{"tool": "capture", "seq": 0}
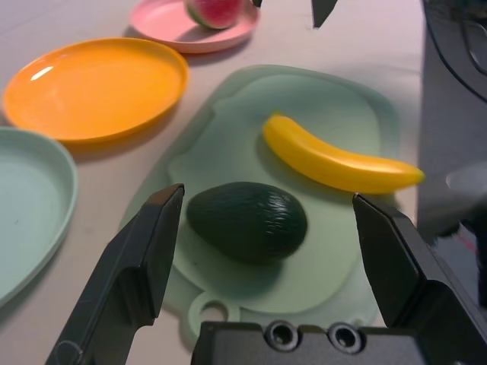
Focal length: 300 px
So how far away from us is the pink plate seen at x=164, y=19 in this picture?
470 millimeters
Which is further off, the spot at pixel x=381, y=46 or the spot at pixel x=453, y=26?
the spot at pixel x=453, y=26
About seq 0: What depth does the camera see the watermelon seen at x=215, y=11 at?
418 millimeters
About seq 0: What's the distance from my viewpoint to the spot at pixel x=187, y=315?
207 millimeters
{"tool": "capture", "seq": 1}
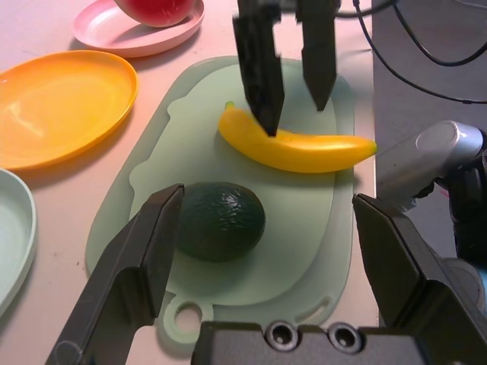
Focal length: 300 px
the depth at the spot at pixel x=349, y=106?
326 millimeters
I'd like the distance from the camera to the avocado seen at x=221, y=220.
186 millimeters
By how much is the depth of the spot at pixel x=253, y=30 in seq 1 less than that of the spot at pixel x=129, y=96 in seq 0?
176 millimeters
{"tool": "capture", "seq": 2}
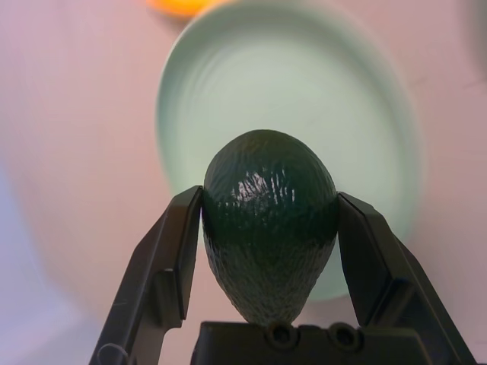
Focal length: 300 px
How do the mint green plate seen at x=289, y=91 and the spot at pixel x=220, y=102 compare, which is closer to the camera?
the mint green plate seen at x=289, y=91
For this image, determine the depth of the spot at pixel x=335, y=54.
154 millimeters
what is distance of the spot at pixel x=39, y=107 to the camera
405 millimeters
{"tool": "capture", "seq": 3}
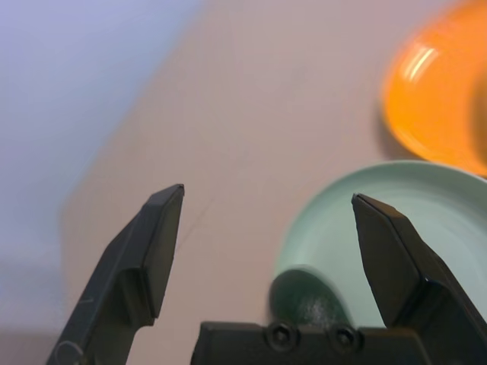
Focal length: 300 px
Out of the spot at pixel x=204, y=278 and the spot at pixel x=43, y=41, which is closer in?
the spot at pixel x=204, y=278
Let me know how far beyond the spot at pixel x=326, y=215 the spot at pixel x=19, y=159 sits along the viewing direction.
373 millimeters
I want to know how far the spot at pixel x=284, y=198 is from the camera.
331 millimeters
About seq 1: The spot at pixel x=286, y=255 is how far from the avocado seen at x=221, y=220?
73 millimeters
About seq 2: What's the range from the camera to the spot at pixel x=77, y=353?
701 millimeters
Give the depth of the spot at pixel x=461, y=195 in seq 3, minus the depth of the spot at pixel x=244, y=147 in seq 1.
-74 millimeters
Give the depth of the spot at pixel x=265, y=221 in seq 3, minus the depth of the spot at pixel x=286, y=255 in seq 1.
106 millimeters
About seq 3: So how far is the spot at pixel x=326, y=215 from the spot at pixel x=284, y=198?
66 millimeters
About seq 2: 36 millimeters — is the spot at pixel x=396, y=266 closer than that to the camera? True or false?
false
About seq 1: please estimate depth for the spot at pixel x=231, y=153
300 millimeters
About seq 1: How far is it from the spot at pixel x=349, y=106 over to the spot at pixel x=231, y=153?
140 millimeters
